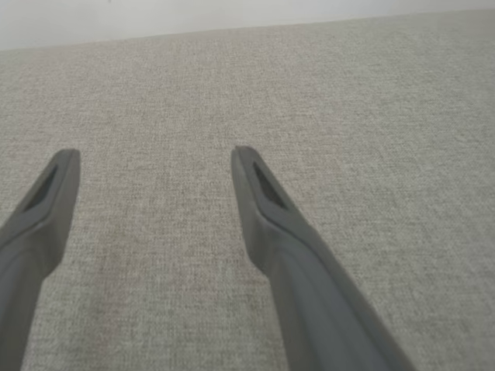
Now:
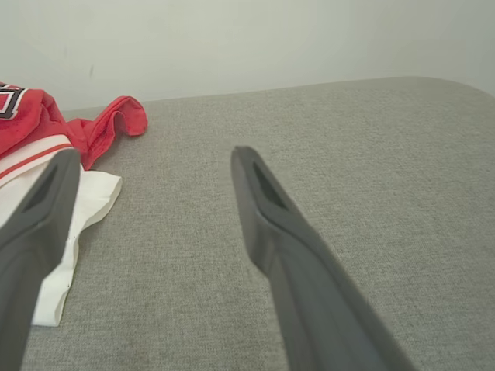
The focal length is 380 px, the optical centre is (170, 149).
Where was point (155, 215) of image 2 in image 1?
[210, 199]
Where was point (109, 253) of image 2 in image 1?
[137, 264]
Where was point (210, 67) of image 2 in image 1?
out of view
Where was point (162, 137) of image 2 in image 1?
[210, 78]
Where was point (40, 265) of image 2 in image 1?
on the gripper
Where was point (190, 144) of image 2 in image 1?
[253, 88]
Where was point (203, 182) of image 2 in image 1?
[282, 147]
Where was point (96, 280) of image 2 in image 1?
[115, 316]
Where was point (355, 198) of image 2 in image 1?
out of view
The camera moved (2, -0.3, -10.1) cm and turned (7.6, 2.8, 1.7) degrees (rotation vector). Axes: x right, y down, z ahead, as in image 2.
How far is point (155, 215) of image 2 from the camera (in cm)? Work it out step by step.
Match in image 1: (210, 199)
Lens distortion: small
With the camera's turn undone = (210, 199) rotated by (-7.6, -2.8, -1.7) degrees = (194, 250)
Shift in x = 194 - 155 = 39 px
Pixels from centre = 194 - 170 = 24 px
Depth = (focal length * move right - pixels from centre * move ahead) / shift = (380 * 2 - 24 * (-10.1)) / 39 = (760 - (-242.4)) / 39 = 1002.4 / 39 = 25.7 cm
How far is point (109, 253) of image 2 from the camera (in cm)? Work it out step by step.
Match in image 1: (137, 264)
Lens distortion: small
With the camera's turn undone = (137, 264) rotated by (-7.6, -2.8, -1.7) degrees = (120, 324)
Shift in y = 324 - 253 = 71 px
Pixels from centre = 324 - 149 = 175 px
Depth = (focal length * move down - pixels from centre * move ahead) / shift = (380 * (-0.3) - 175 * (-10.1)) / 71 = (-114 - (-1767.5)) / 71 = 1653.5 / 71 = 23.3 cm
